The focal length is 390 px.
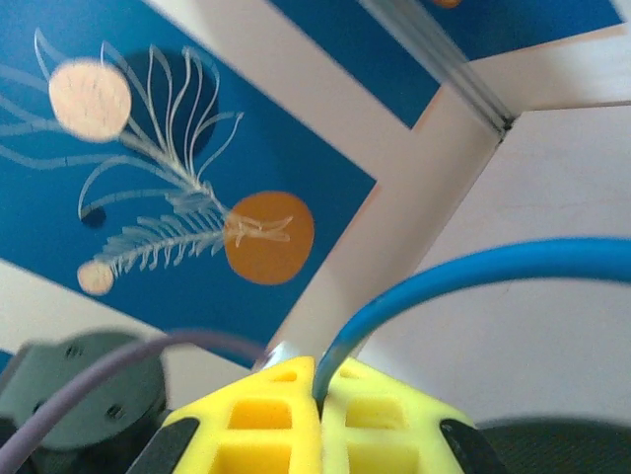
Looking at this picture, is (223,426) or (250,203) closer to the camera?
(223,426)

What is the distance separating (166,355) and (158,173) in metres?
0.306

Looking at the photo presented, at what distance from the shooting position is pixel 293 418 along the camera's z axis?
6.6cm

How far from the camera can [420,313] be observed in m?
0.627

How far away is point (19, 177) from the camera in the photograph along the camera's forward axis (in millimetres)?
526

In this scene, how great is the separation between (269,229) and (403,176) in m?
0.265

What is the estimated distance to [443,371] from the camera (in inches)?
21.10

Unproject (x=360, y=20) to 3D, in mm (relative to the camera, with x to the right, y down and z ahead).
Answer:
(75, -348, 618)

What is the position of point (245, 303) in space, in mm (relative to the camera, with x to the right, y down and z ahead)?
(-119, 116, 673)

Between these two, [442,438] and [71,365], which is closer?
[442,438]

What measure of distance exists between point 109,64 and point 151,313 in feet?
1.229

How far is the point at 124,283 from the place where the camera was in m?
0.603

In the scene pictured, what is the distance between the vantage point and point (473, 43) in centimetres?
60.9

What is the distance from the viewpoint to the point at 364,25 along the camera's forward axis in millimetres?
621

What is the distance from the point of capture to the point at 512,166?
24.97 inches

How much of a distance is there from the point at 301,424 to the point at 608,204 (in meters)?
0.552

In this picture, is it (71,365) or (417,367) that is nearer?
(71,365)

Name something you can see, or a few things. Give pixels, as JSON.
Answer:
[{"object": "lilac cable", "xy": [99, 380]}, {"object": "blue cable", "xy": [473, 267]}]
